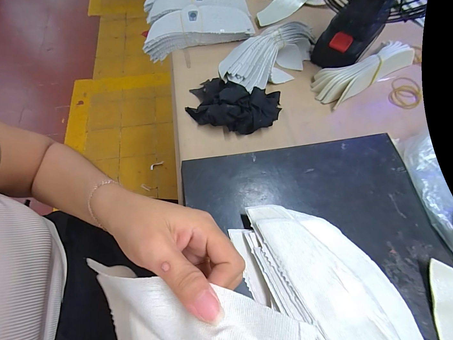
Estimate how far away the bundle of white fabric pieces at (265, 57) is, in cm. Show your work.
Endpoints: (219, 77), (311, 30)
Physical span ≈ 18.5 cm
Span in the image = √((311 − 219)² + (77 − 30)²) = 103 px
Focal length ≈ 230 px
Distance = focal length × physical span ÷ span in the image = 230 × 18.5 ÷ 103 = 41.3 cm
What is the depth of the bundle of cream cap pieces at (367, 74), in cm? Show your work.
Endpoints: (315, 98), (408, 45)
Physical span ≈ 18.5 cm
Span in the image = √((408 − 315)² + (98 − 45)²) = 107 px
Distance = focal length × physical span ÷ span in the image = 230 × 18.5 ÷ 107 = 39.8 cm
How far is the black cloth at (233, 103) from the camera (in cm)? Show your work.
Endpoints: (189, 91), (279, 112)
Physical span ≈ 15.0 cm
Span in the image = √((279 − 189)² + (112 − 91)²) = 92 px
Distance = focal length × physical span ÷ span in the image = 230 × 15.0 ÷ 92 = 37.5 cm
